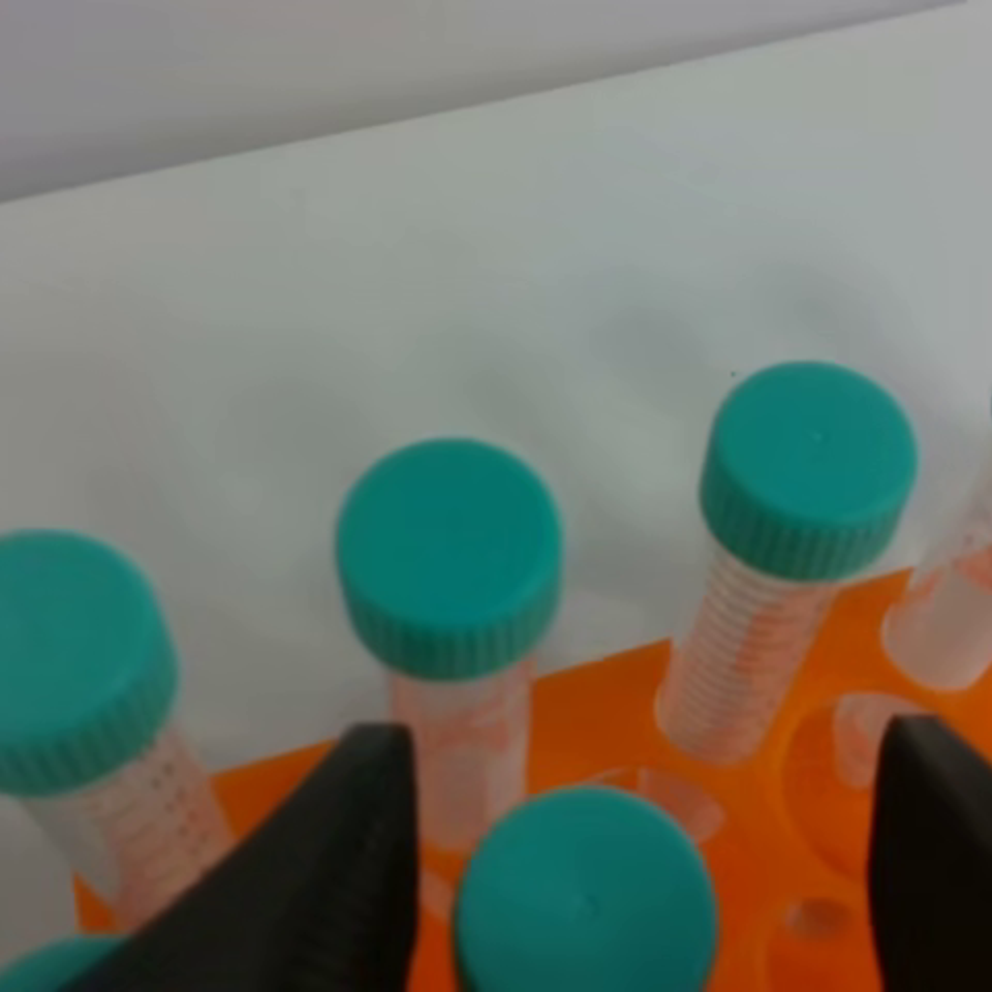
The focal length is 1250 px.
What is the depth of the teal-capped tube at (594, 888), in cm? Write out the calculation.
True size ≈ 1.9 cm
Edge pixels: (459, 888), (714, 888)
Apparent size = 714 − 459 = 255 px
Distance = focal length × true size ÷ apparent size = 1250 × 1.9 ÷ 255 = 9.3 cm
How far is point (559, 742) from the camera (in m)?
0.165
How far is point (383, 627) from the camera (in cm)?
11.1
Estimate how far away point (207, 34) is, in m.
0.301
